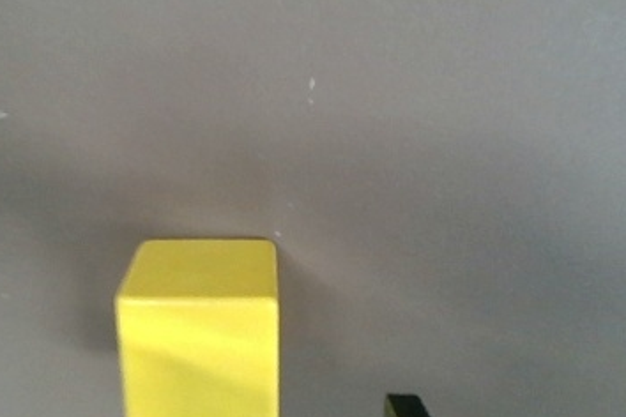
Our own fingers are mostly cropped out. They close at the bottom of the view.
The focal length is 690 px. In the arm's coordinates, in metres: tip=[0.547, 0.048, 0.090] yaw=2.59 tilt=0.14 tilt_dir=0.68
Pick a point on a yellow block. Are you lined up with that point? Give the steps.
Yellow block: at (197, 299)
Going straight down, the gripper lands at: (205, 315)
Offset right in the picture ≈ -0.003 m
Offset up in the picture ≈ 0.004 m
Picture right, in the arm's axes = (cos(yaw), sin(yaw)) = (cos(2.59), sin(2.59)) = (-0.852, 0.524)
Picture up, in the arm's axes = (-sin(yaw), cos(yaw)) = (-0.524, -0.852)
Move = offset right * picture right + offset up * picture up = -0.003 * (-0.852, 0.524) + 0.004 * (-0.524, -0.852) = (0.000, -0.005) m
New position = tip + move = (0.547, 0.048) + (0.000, -0.005) = (0.547, 0.043) m
Distance to move = sqrt(0.000^2 + (-0.005)^2) = 0.005 m
Lined up (within 0.02 m)? 0.005 < 0.02, so yes
